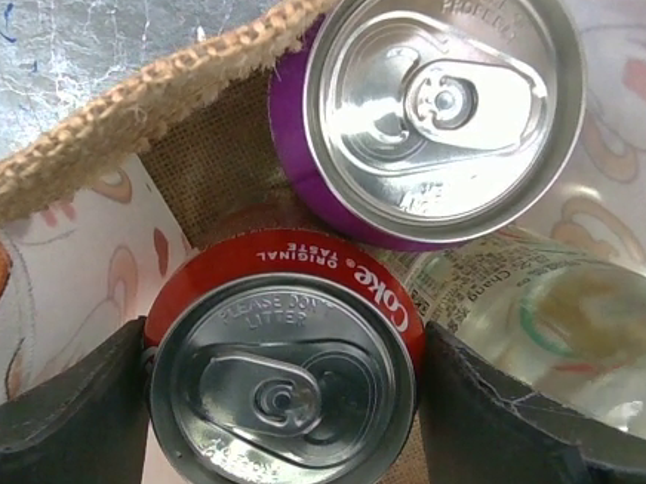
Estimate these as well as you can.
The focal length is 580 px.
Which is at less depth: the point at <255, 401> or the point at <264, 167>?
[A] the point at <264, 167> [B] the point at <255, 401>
B
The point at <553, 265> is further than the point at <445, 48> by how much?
23 millimeters
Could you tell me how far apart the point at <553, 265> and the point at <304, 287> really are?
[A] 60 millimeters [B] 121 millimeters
A
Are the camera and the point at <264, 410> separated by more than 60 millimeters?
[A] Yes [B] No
A
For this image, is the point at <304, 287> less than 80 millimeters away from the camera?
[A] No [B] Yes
A
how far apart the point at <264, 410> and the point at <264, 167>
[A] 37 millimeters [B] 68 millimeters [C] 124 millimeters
C
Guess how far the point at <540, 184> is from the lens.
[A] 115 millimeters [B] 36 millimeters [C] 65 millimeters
A
